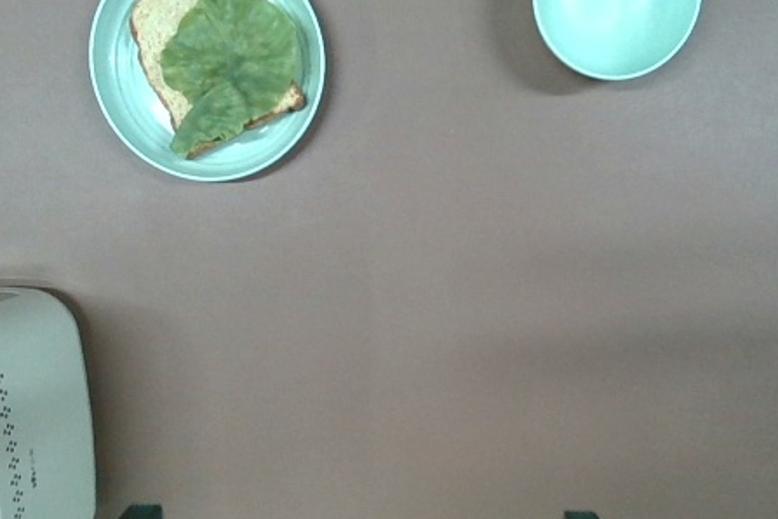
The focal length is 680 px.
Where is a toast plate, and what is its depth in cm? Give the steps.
Pixel: (131, 107)
Endpoints: (89, 59), (324, 59)
Size in pixels = 324 - 89 = 235 px
True size ≈ 19.9 cm
Depth = focal length * true size / size in pixels = 680 * 19.9 / 235 = 57.6 cm
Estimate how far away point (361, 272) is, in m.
0.622
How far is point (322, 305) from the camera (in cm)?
62.7
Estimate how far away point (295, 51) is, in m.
0.562
